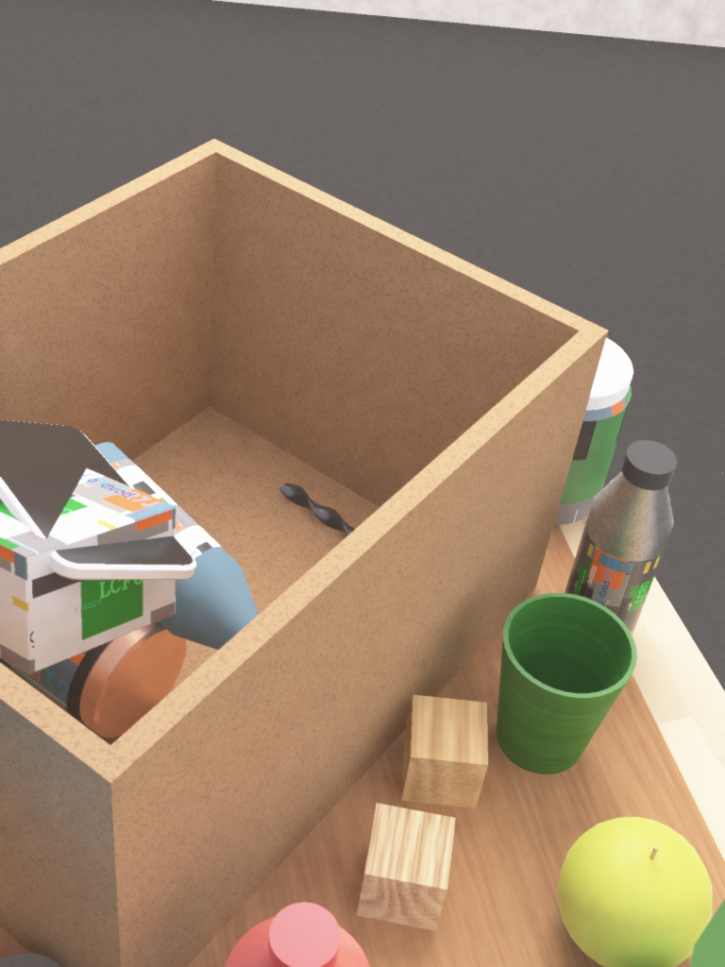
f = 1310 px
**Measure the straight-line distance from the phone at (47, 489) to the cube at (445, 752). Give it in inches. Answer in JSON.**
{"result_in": 10.5}

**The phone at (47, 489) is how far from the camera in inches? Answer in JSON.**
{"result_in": 26.1}

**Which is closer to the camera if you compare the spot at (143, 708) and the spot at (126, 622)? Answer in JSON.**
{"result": "spot at (126, 622)"}

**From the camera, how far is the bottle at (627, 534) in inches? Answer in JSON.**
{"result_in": 30.9}

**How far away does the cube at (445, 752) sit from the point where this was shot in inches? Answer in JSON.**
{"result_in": 29.2}

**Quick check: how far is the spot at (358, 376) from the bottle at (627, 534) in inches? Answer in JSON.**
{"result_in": 8.4}

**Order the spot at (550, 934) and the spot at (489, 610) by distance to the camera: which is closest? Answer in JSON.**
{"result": "spot at (550, 934)"}

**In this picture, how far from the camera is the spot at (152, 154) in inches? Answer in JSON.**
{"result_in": 111.1}

